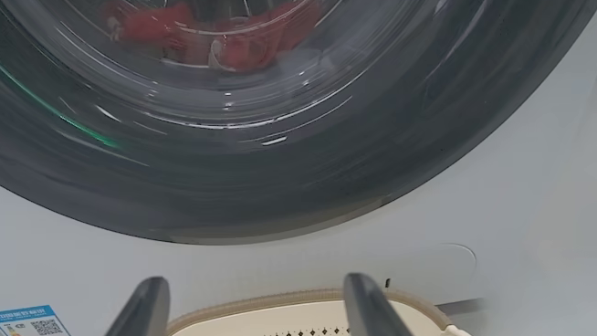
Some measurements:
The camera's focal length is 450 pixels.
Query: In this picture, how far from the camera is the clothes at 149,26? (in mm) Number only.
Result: 366
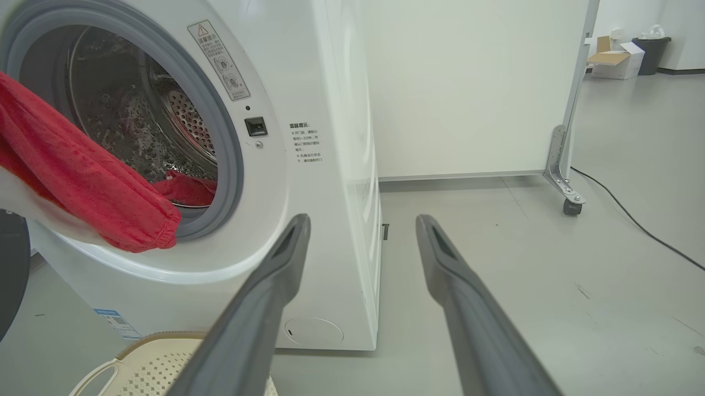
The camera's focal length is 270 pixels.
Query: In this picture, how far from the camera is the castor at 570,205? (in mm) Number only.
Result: 806
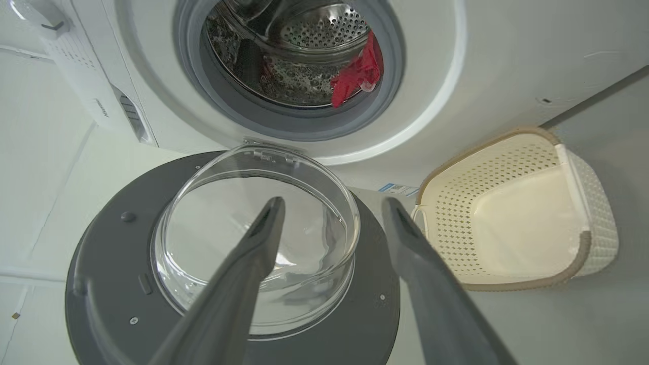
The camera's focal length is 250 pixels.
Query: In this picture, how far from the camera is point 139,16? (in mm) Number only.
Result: 289
